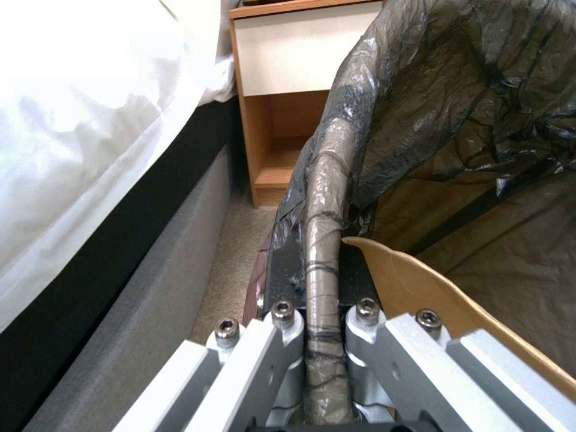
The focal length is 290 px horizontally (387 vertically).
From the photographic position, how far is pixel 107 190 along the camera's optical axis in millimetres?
357

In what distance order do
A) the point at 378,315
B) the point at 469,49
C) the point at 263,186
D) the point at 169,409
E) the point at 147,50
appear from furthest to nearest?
the point at 263,186
the point at 147,50
the point at 469,49
the point at 378,315
the point at 169,409

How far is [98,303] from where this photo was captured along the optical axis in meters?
0.394

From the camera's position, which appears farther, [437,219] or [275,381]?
[437,219]

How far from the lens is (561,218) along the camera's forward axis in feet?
0.624

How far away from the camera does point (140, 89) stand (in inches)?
15.13

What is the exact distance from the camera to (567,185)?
0.187 m

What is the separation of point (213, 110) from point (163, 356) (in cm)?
42.1

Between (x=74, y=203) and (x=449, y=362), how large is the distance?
1.173ft

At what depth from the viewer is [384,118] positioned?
0.170 metres

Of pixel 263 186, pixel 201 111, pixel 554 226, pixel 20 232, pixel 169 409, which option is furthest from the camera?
pixel 263 186

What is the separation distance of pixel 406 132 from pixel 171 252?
1.554 feet

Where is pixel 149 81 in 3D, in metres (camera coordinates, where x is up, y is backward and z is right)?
(0.142, -0.399, -0.189)

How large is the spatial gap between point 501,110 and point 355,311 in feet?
0.502

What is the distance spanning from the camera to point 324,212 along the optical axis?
11.2 centimetres

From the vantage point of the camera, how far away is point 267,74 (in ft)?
2.476

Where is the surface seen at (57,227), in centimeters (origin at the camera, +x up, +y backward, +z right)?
(-0.7, -28.8, -22.9)

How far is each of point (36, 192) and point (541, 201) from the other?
40.6 cm

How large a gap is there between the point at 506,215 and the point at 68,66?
1.337ft

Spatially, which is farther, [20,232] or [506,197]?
[20,232]

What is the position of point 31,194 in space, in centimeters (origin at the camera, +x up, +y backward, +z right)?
(1.7, -25.8, -22.9)

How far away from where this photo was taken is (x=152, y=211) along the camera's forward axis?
1.616 ft

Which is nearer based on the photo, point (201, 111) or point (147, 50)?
point (147, 50)
